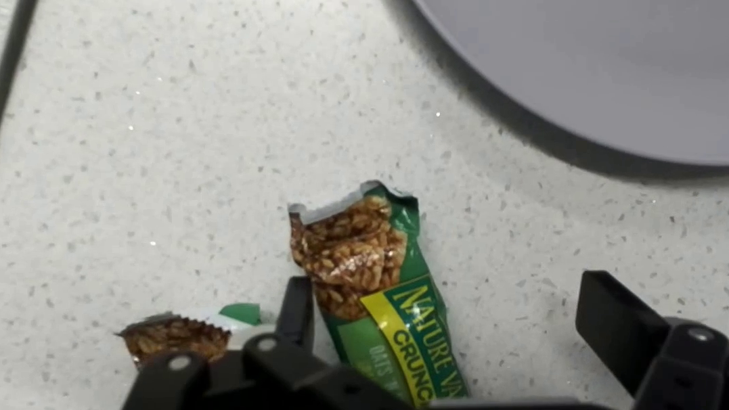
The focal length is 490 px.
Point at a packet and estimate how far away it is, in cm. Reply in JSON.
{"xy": [356, 251], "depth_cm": 16.2}
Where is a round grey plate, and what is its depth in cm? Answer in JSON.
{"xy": [648, 73], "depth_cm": 17.7}
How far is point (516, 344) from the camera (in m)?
0.19
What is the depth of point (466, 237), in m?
0.19
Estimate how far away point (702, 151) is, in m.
0.17
